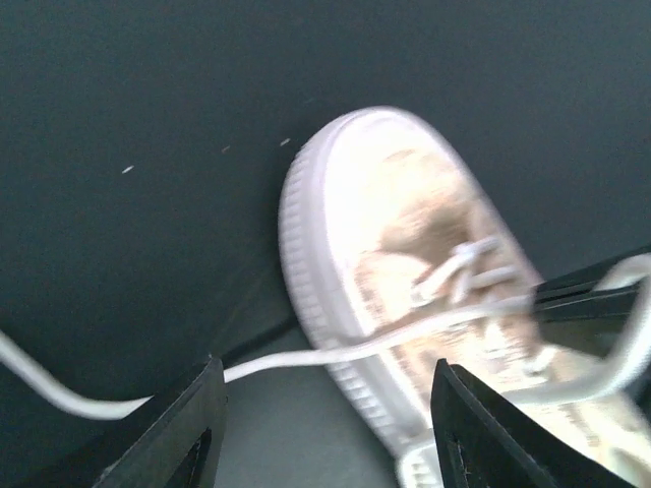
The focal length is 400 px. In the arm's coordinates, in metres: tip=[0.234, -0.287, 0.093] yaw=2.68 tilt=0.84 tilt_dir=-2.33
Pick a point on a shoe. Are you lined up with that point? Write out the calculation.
Shoe: pixel (394, 238)
Going straight down, the gripper lands at: (268, 387)
Gap right in the image ≈ 0.045 m
Gap up in the image ≈ 0.062 m
Image right, in the arm's axes = (cos(yaw), sin(yaw)) = (cos(2.68), sin(2.68)) = (-0.895, 0.445)
Image up, in the arm's axes = (-sin(yaw), cos(yaw)) = (-0.445, -0.895)
Move = gap right * image right + gap up * image up = 0.045 * (-0.895, 0.445) + 0.062 * (-0.445, -0.895) = (-0.068, -0.035) m
Target = tip + move = (0.234, -0.287) + (-0.068, -0.035) = (0.166, -0.322) m
Length of the move = sqrt((-0.068)^2 + (-0.035)^2) = 0.076 m
Lined up (within 0.02 m)? 0.076 >= 0.02, so no
